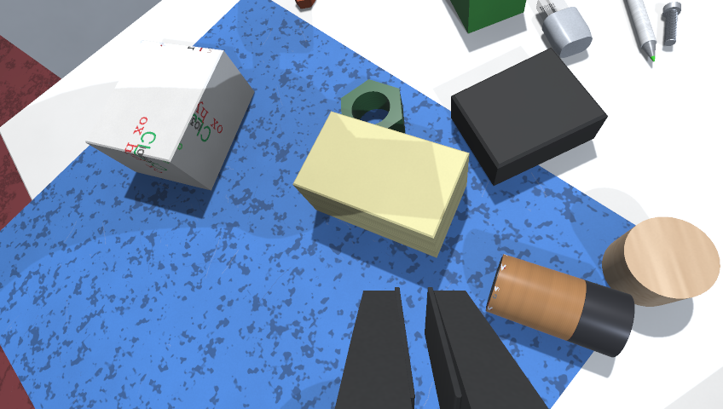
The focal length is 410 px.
the plug at (563, 27) distance from the battery at (562, 305): 146 mm.
which farther the bolt at (671, 21) vs pixel (182, 34): Pixel (182, 34).
real distance the block at (384, 181) to the box at (174, 112): 120 mm.
lens-to-battery at (562, 305) distance: 158 mm.
sensor-to-pixel (633, 276) distance: 157 mm.
less depth (the block at (384, 181) vs the nut at (375, 100)): The block.
